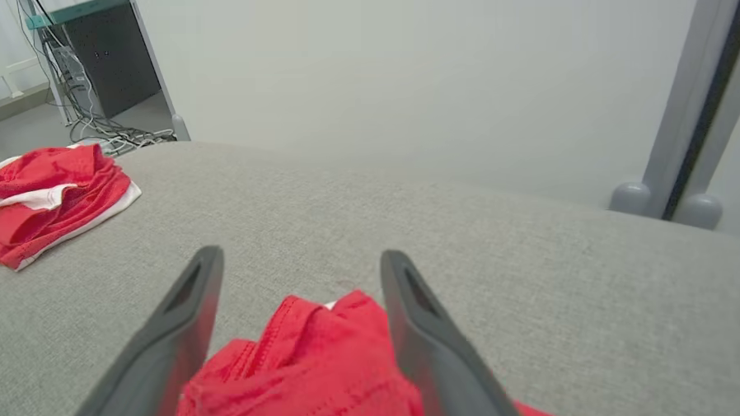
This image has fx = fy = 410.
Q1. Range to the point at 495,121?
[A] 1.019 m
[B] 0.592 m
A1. [B]

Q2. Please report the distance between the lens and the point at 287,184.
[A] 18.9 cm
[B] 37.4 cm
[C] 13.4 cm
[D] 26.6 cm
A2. [B]

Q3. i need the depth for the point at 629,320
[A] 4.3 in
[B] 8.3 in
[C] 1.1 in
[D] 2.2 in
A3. [B]

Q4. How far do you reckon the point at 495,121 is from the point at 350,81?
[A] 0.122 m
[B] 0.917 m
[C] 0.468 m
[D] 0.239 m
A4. [D]

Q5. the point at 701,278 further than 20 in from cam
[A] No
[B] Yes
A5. [A]

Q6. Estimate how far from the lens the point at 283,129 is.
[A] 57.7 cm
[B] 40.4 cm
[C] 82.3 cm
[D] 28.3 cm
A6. [C]

